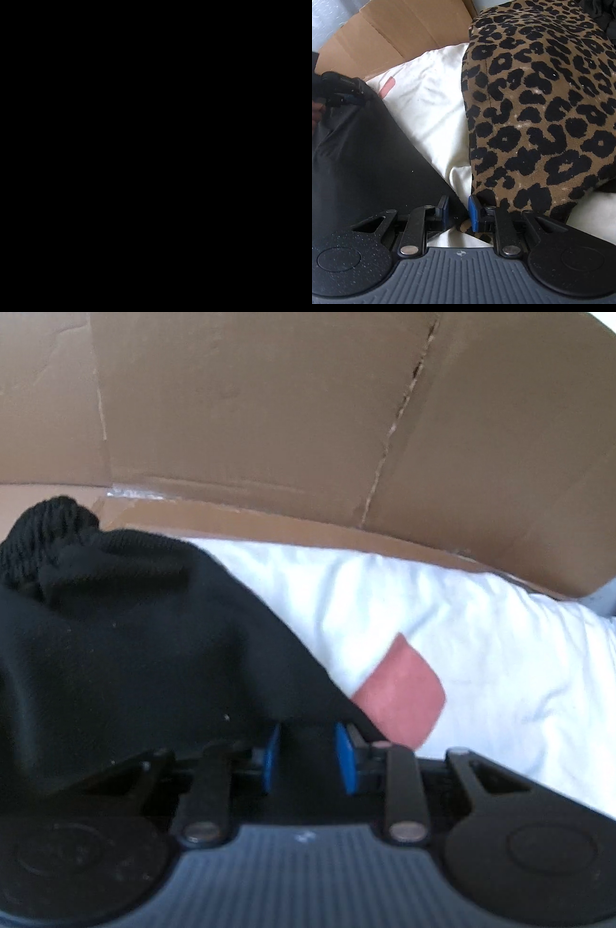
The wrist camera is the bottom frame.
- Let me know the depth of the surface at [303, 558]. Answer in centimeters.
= 20.2
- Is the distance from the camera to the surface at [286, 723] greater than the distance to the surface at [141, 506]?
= no
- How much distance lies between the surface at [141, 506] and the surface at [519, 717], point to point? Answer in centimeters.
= 29.7
